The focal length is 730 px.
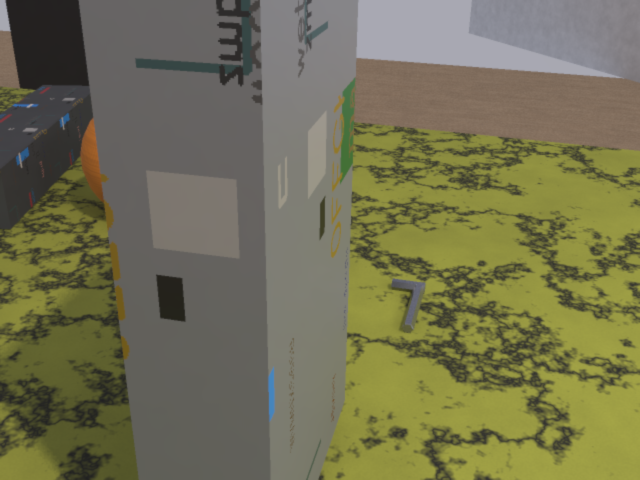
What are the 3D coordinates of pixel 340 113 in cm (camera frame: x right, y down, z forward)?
(0.6, -3.8, 22.1)

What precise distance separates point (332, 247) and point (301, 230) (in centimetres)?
4.5

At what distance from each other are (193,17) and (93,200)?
1.194 ft

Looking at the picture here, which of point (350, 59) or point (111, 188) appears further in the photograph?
point (350, 59)

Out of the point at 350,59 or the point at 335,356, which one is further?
the point at 335,356

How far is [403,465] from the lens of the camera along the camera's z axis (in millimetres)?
264

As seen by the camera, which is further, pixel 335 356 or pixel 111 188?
pixel 335 356

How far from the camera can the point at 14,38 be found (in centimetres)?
292.9

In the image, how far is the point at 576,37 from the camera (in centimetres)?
476.3

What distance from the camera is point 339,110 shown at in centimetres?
21.9

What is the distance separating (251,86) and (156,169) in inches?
1.15

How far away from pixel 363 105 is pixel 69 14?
1.575 metres

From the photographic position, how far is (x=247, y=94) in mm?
144

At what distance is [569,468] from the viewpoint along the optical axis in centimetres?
26.3

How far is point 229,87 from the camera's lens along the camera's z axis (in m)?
0.144

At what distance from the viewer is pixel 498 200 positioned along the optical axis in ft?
1.609

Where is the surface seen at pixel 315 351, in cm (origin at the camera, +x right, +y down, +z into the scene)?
(-0.1, 3.4, 22.5)
